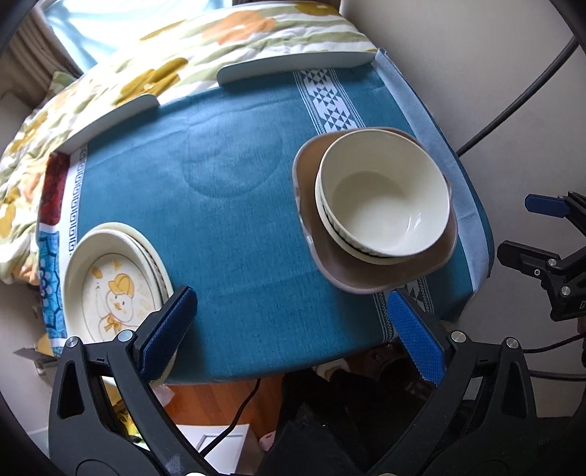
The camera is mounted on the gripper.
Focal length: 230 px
Is the distance from the camera to the surface at (158, 156) greater than the distance to the surface at (207, 76)? -> no
Find the depth of the surface at (153, 97). -> It's 26.0 cm away.
how far apart the surface at (153, 97) and the surface at (207, 76) -> Roughly 33.6 cm in a straight line.
Who's closer to the camera, the surface at (451, 76) or the surface at (158, 360)? -> It looks like the surface at (158, 360) is nearer.
Would you say the surface at (386, 275) sits under 10 cm away from the camera? -> no
distance the surface at (265, 64) and the surface at (158, 156) -> Best guess: 20.6 cm.
